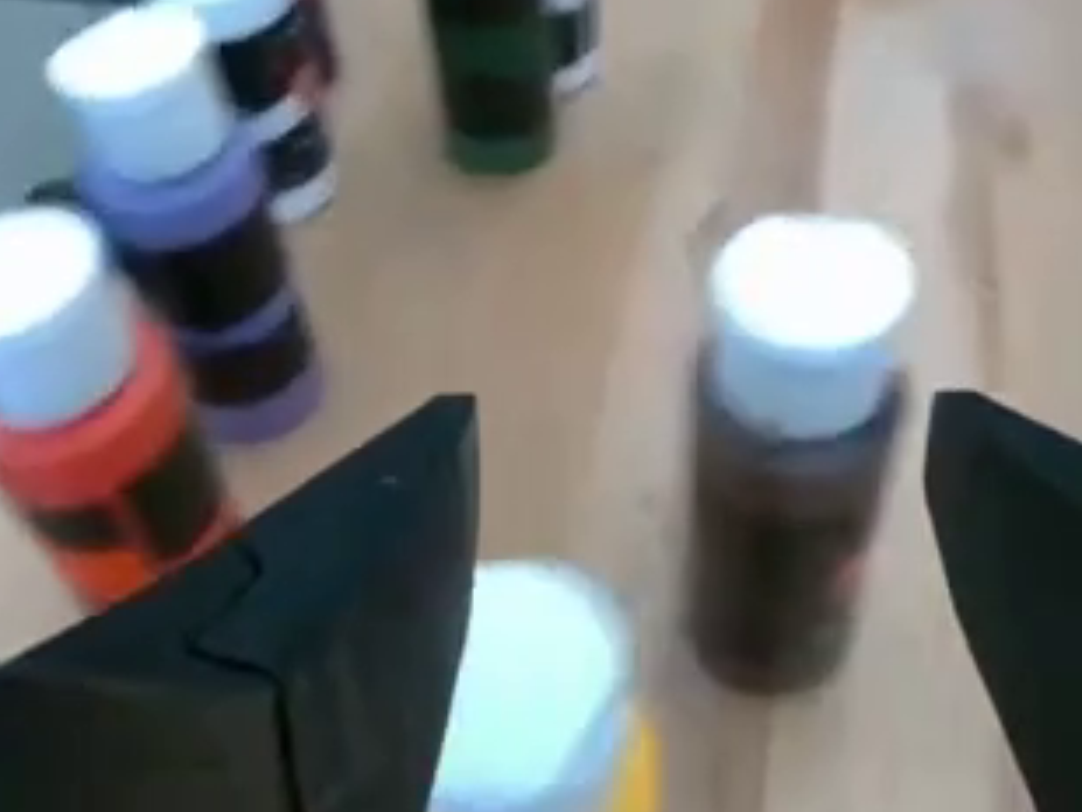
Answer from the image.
Q1. how wide is the brown bottle @ <800, 376>, more than 39 millimetres? Answer yes or no.
A1. No

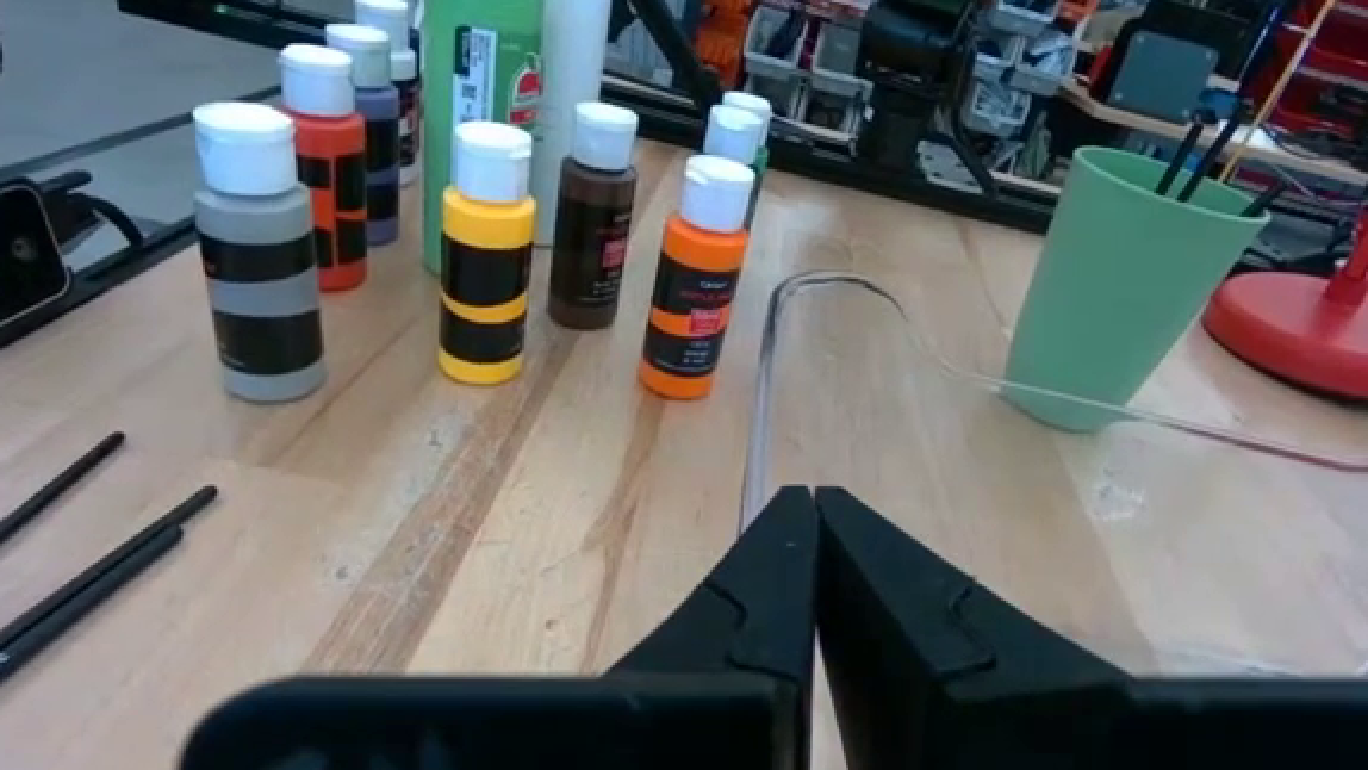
Q2. how wide is the green cup, more than 51 millimetres? Answer yes or no.
A2. Yes

